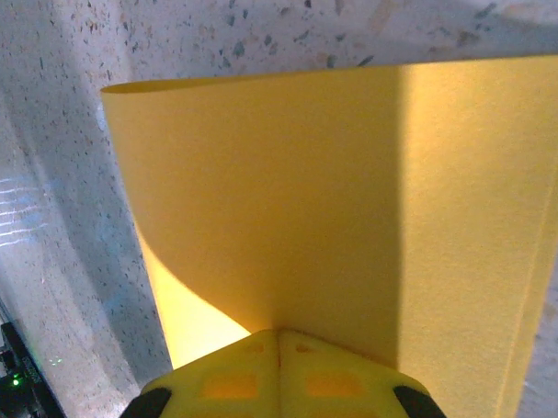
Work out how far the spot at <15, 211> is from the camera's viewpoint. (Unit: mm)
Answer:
282 mm.
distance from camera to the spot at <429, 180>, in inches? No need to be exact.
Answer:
2 in.
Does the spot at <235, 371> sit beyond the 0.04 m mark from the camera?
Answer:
Yes.
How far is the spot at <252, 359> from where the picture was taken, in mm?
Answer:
73 mm.
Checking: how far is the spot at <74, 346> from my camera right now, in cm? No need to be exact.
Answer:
24 cm.
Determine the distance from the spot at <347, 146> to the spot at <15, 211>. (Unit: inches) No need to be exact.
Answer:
12 in.
